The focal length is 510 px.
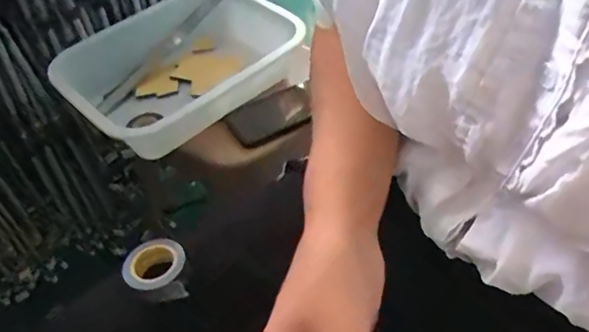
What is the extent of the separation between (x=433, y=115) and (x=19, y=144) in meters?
0.823

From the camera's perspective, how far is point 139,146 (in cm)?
61.7

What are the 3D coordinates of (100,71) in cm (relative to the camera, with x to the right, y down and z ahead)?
(-29.4, -14.4, 76.5)

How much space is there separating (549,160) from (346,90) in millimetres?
148

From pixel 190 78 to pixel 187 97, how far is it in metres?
0.038

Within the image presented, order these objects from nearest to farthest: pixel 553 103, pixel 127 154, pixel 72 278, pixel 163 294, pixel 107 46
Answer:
pixel 553 103 → pixel 163 294 → pixel 107 46 → pixel 127 154 → pixel 72 278

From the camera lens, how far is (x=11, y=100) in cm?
77.6

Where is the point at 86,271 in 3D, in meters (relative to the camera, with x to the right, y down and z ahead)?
(-0.440, 0.223, 1.052)

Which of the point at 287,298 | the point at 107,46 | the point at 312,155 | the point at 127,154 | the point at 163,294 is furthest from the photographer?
the point at 127,154

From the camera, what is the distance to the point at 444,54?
9.69 inches

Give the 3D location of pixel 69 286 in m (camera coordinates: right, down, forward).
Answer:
(-0.467, 0.249, 1.029)

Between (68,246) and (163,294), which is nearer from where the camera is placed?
(163,294)

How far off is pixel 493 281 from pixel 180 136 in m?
0.459

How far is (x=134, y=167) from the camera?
1.003m

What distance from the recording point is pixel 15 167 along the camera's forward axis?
34.37 inches

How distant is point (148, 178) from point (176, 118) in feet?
1.506

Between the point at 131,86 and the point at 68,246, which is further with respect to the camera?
the point at 68,246

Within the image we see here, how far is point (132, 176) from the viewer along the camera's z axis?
1.017m

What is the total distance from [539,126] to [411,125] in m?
0.069

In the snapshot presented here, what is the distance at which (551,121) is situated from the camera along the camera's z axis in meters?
0.229

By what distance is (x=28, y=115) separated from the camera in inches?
32.82

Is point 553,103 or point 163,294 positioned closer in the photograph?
point 553,103

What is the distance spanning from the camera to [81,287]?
105.1 cm
